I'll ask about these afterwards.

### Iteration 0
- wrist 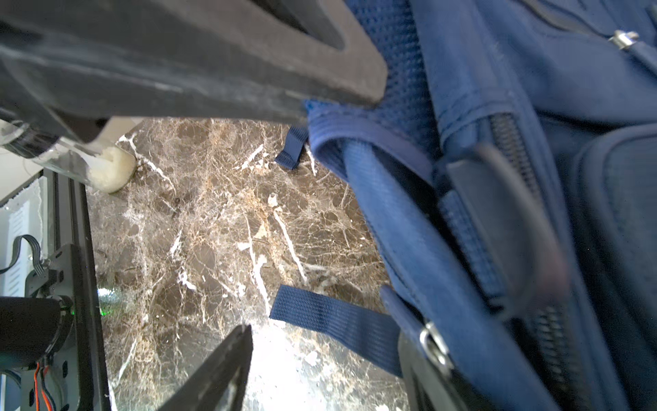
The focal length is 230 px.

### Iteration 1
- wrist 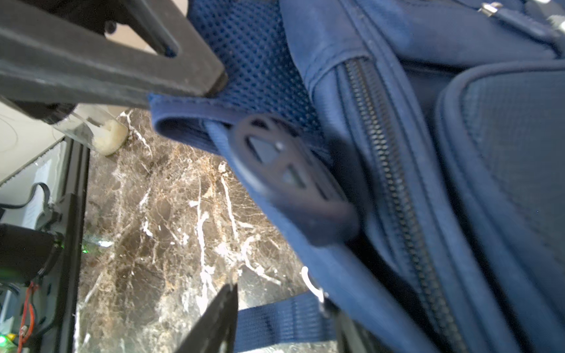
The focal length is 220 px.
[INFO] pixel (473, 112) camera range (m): 0.08
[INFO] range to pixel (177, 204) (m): 0.30
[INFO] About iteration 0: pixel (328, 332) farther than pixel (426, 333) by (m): 0.12
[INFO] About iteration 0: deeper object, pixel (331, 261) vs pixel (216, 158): pixel (216, 158)
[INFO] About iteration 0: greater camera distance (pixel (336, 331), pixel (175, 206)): pixel (175, 206)
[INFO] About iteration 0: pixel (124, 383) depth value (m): 0.23
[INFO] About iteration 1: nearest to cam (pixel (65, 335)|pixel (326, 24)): pixel (326, 24)
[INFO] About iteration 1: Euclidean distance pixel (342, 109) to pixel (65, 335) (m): 0.39
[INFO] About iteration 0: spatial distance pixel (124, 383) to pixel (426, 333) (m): 0.31
